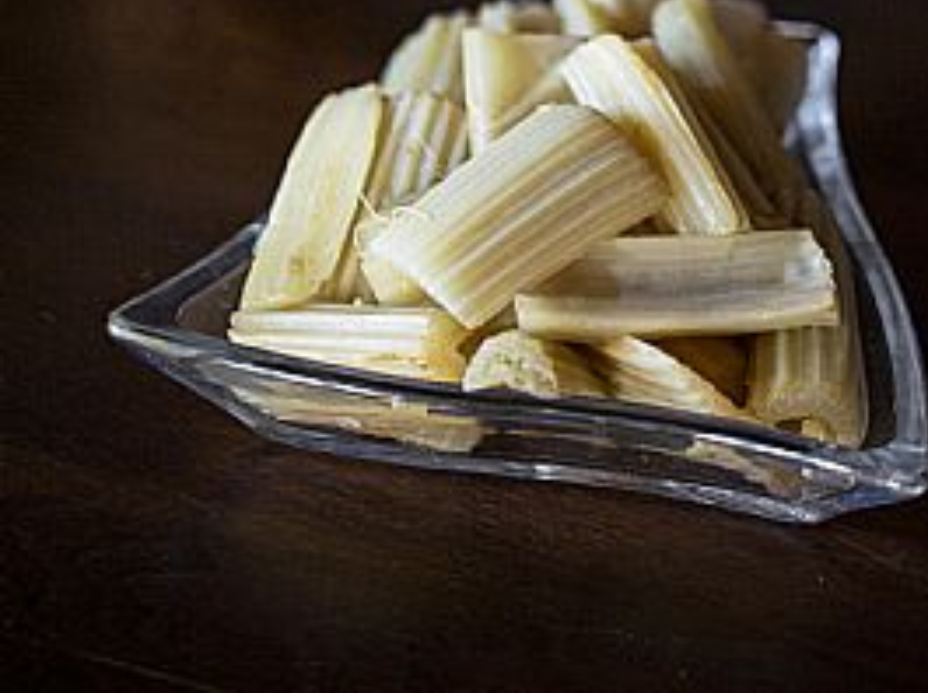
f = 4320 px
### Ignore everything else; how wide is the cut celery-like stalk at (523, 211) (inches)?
Roughly 0.9 inches.

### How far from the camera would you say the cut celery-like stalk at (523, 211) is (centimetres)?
Roughly 71.1 centimetres.

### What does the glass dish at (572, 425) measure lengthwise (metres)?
Roughly 0.134 metres.

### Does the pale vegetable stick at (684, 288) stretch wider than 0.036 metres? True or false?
False.

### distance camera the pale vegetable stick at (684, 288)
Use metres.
Roughly 0.711 metres.

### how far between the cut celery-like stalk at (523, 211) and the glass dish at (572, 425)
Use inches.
Roughly 1.4 inches.

